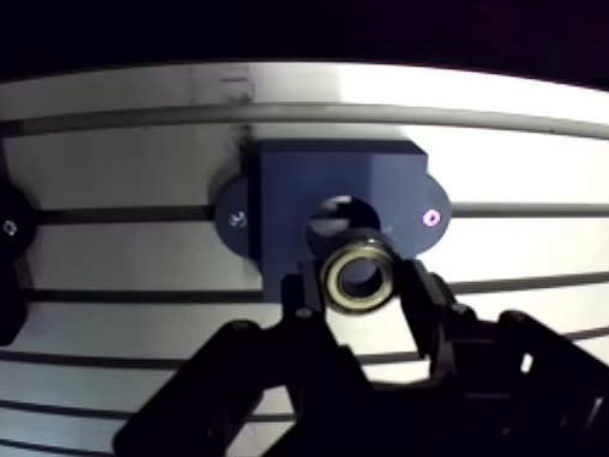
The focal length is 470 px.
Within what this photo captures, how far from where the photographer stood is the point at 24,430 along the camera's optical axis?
28.9 cm

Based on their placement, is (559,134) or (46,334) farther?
(46,334)

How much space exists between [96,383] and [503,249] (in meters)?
0.268

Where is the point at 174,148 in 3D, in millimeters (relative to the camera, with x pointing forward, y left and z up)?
(214, 62, 38)

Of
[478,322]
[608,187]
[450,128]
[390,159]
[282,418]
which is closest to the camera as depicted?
[478,322]

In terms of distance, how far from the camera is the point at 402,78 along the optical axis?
21.0 centimetres

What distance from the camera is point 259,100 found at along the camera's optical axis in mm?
208

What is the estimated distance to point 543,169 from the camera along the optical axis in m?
0.237

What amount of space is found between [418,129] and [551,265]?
130 mm

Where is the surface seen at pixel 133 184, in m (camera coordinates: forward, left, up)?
(0.219, 0.084, 0.022)

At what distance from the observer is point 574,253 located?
26.3 cm

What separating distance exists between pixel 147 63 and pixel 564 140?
0.223 meters

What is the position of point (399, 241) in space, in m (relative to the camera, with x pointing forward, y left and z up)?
(0.217, -0.045, -0.006)

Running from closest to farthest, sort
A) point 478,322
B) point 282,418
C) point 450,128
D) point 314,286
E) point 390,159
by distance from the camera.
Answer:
point 478,322, point 314,286, point 390,159, point 450,128, point 282,418

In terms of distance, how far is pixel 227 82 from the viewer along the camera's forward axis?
0.666 ft

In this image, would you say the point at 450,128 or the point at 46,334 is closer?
the point at 450,128

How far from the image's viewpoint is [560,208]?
25.5cm

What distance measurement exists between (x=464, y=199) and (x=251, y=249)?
116 millimetres

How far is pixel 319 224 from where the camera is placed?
21.6 cm

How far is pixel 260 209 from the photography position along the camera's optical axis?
0.676 ft

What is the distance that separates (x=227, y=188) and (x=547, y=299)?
0.217 m

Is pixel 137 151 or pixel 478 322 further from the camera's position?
pixel 137 151

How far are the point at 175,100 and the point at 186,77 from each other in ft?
0.039
